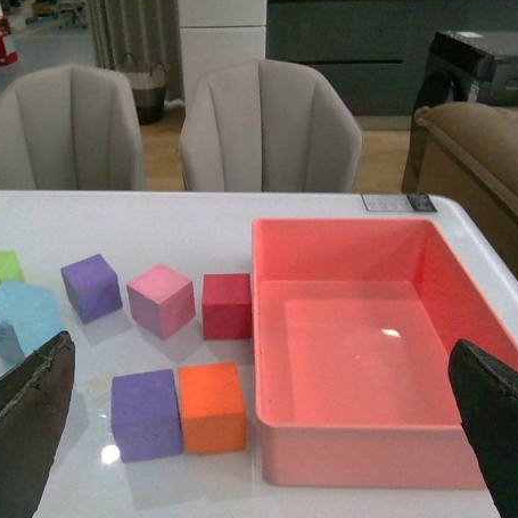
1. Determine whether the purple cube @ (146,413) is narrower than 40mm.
no
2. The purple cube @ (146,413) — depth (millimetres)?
roughly 414mm
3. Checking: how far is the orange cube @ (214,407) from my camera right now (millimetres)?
roughly 416mm
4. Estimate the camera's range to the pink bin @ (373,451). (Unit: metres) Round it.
roughly 0.37m
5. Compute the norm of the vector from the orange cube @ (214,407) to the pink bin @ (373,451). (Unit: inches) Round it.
roughly 6in
